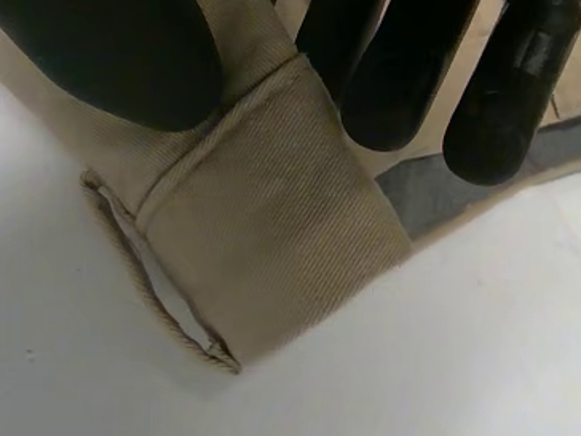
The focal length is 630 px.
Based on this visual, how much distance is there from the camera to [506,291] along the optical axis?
0.698 feet

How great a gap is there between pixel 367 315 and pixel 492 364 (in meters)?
0.046

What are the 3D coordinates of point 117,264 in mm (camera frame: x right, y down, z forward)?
(-43, 11, 159)

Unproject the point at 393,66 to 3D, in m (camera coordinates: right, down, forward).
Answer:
(0.020, -0.029, 0.118)

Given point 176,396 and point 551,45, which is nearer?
point 551,45

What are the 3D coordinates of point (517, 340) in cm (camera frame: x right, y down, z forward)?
(7.4, 4.0, 20.7)

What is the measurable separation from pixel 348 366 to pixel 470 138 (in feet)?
0.284

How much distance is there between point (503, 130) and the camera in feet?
0.364

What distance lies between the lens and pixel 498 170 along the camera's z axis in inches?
4.49

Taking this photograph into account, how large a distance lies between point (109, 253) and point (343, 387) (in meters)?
0.072

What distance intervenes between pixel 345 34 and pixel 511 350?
4.84 inches

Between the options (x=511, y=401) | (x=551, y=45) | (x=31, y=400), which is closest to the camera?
(x=551, y=45)

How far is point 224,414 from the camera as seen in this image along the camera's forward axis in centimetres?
15.9

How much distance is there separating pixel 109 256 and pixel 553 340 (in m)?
0.147

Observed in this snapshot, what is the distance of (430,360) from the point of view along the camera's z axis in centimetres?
19.0

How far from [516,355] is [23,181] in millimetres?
156

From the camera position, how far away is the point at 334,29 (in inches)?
5.28

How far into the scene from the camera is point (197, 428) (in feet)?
0.510

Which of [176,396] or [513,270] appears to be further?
[513,270]

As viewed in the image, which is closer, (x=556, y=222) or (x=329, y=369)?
(x=329, y=369)

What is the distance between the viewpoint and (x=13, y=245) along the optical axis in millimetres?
151

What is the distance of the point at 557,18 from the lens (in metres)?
0.108

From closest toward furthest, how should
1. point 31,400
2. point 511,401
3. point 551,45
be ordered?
1. point 551,45
2. point 31,400
3. point 511,401
